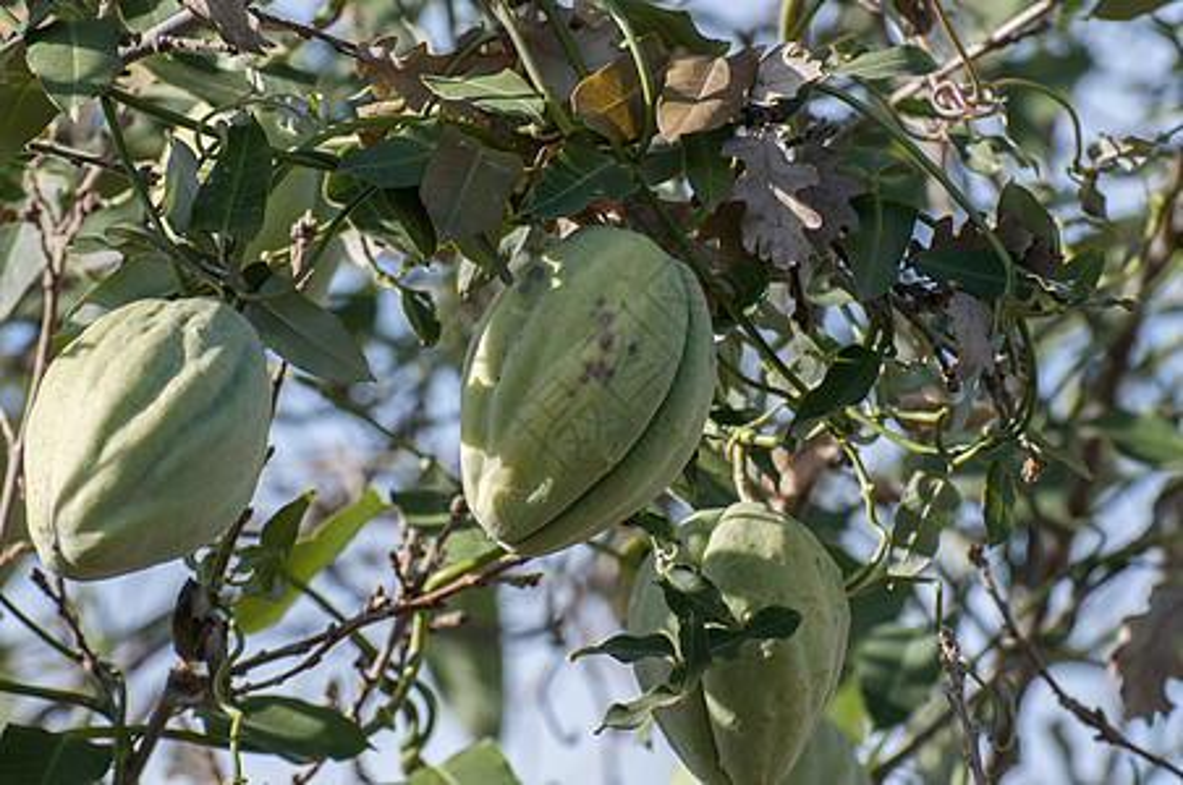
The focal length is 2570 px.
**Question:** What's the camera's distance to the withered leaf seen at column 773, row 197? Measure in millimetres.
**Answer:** Maybe 741mm.

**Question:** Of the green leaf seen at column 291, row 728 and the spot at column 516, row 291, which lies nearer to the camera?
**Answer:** The closer one is the spot at column 516, row 291.

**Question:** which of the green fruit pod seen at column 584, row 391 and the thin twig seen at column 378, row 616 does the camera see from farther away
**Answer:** The thin twig is more distant.

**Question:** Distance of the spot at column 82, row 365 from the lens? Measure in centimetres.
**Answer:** 68.3cm or so.

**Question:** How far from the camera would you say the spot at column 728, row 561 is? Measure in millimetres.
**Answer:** The depth is 798mm.

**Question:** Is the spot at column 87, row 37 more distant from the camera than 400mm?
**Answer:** yes

